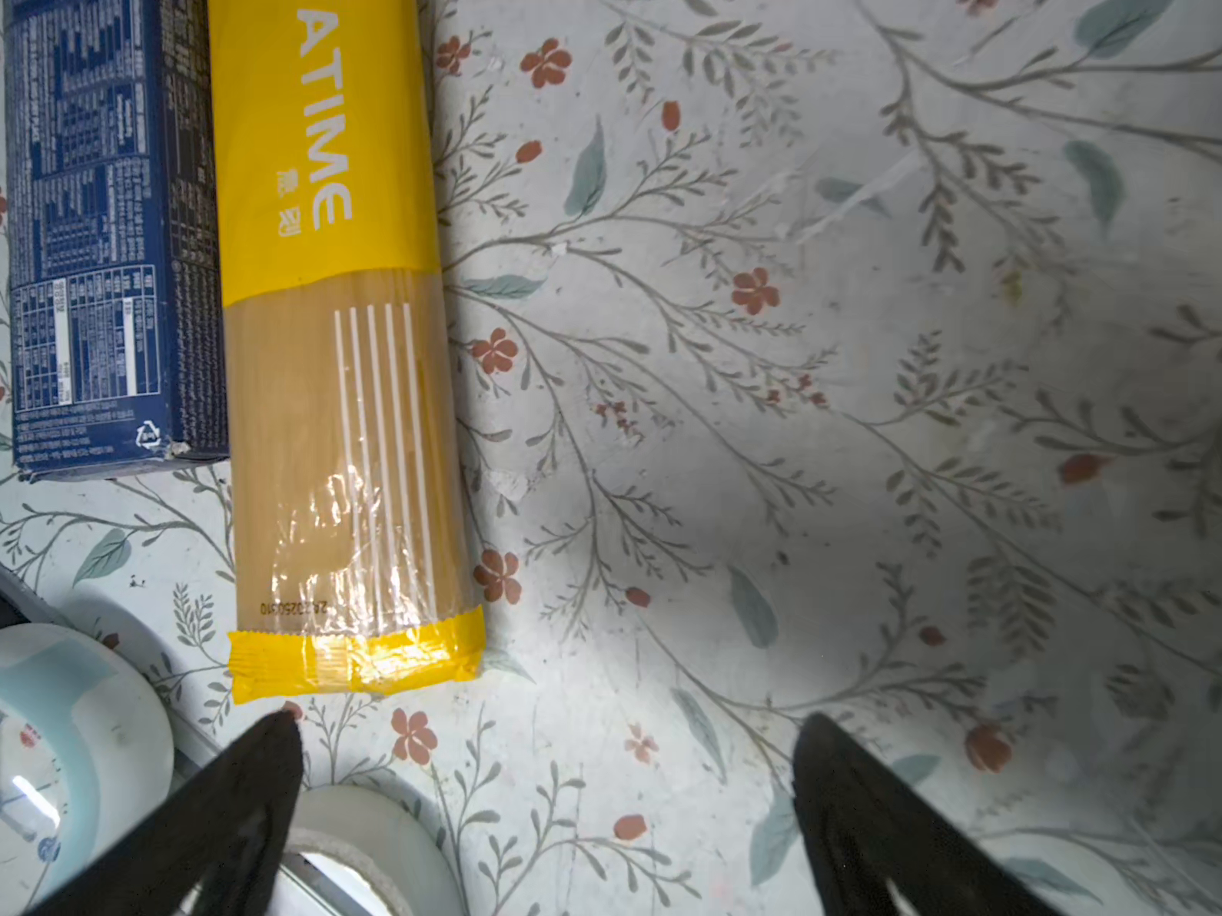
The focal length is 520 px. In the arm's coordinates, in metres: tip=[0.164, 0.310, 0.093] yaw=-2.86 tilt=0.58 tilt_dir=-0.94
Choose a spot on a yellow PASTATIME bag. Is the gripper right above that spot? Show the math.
Yellow PASTATIME bag: at (355, 603)
Where the gripper would land: (595, 627)
Gap right in the image ≈ -0.072 m
Gap up in the image ≈ 0.010 m
Image right, in the arm's axes = (cos(yaw), sin(yaw)) = (cos(-2.86), sin(-2.86)) = (-0.961, -0.278)
Image up, in the arm's axes = (-sin(yaw), cos(yaw)) = (0.278, -0.961)
Move = gap right × image right + gap up × image up = -0.072 × (-0.961, -0.278) + 0.010 × (0.278, -0.961) = (0.072, 0.010) m
New position = tip + move = (0.164, 0.310) + (0.072, 0.010) = (0.236, 0.320) m
Distance to move = √(0.072² + 0.010²) = 0.073 m
Lined up (within 0.02 m)? 0.073 ≥ 0.02, so no
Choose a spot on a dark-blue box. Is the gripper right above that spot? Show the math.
Dark-blue box: at (109, 142)
Where the gripper would land: (595, 627)
Gap right in the image ≈ -0.163 m
Gap up in the image ≈ 0.157 m
Image right, in the arm's axes = (cos(yaw), sin(yaw)) = (cos(-2.86), sin(-2.86)) = (-0.961, -0.278)
Image up, in the arm's axes = (-sin(yaw), cos(yaw)) = (0.278, -0.961)
Move = gap right × image right + gap up × image up = -0.163 × (-0.961, -0.278) + 0.157 × (0.278, -0.961) = (0.200, -0.106) m
New position = tip + move = (0.164, 0.310) + (0.200, -0.106) = (0.364, 0.204) m
Distance to move = √(0.200² + (-0.106)²) = 0.226 m
Lined up (within 0.02 m)? 0.226 ≥ 0.02, so no
